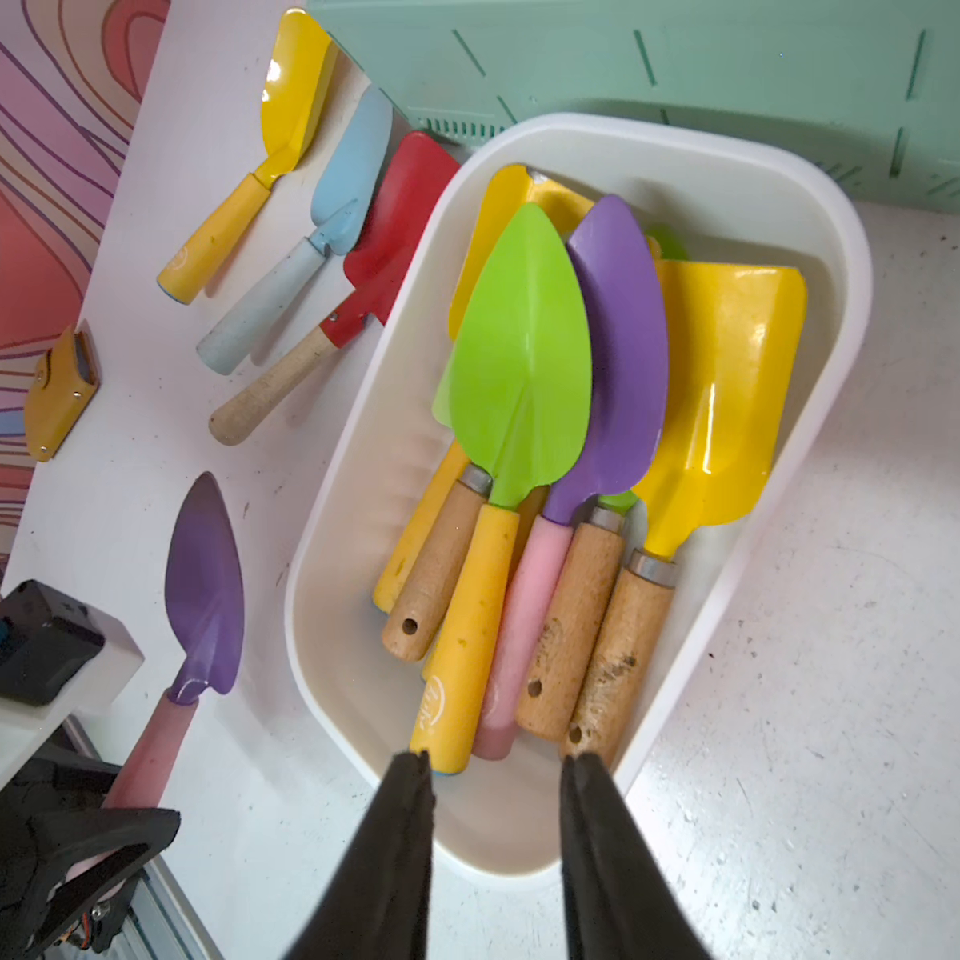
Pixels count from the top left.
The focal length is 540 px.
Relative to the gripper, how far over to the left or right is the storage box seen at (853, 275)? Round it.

I'd say 0.09 m to the right.

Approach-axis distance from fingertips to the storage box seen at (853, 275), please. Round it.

About 0.09 m.

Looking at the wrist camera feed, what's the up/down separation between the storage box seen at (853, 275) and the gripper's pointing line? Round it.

Move 0.07 m up.

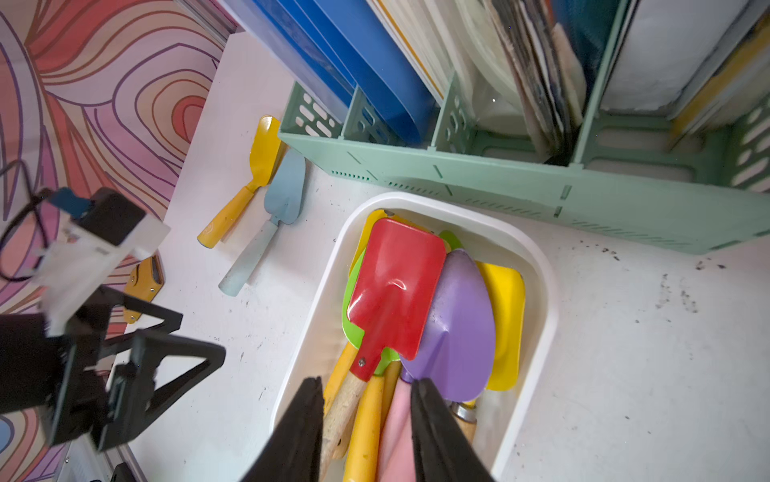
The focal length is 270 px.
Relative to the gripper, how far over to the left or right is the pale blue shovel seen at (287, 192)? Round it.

I'd say 0.12 m to the left.

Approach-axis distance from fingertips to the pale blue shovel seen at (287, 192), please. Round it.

About 0.29 m.

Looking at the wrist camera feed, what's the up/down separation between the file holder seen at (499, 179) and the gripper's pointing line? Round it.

Move 0.04 m up.

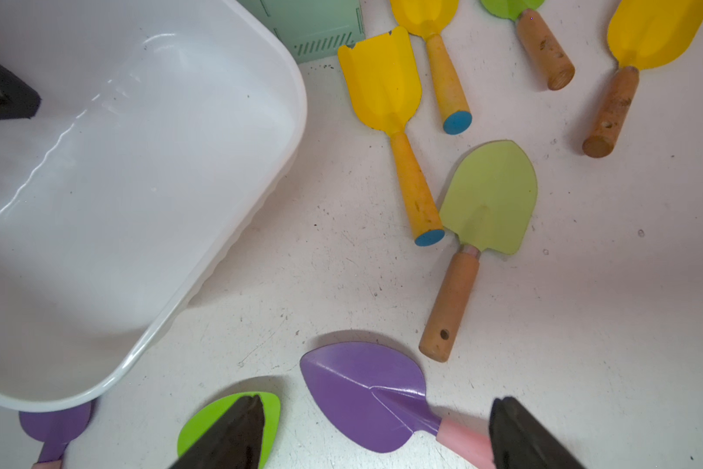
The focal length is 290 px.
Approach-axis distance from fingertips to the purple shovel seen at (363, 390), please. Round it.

About 0.10 m.

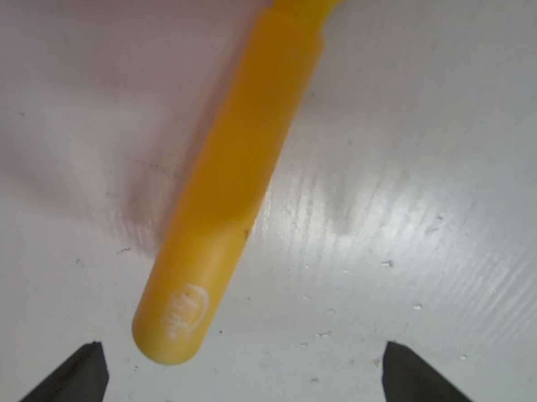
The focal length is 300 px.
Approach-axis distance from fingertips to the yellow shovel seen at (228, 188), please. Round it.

About 0.01 m.

